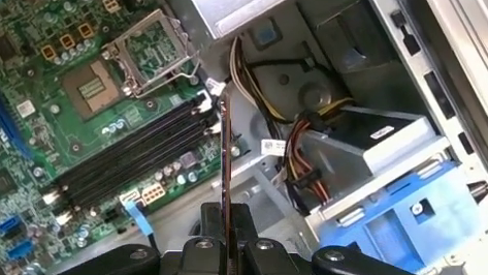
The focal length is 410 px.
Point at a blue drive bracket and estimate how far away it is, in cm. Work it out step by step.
Position in the image: (415, 221)
Edge pixels: (382, 191), (426, 267)
Span in pixels = sqrt((426 - 382)^2 + (267 - 191)^2) = 88 px
Physical span ≈ 4.4 cm
Distance from the camera = focal length * physical span / span in pixels = 410 * 4.4 / 88 = 20.5 cm
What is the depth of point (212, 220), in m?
0.151
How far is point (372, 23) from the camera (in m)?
0.214
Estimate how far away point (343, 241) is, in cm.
21.0
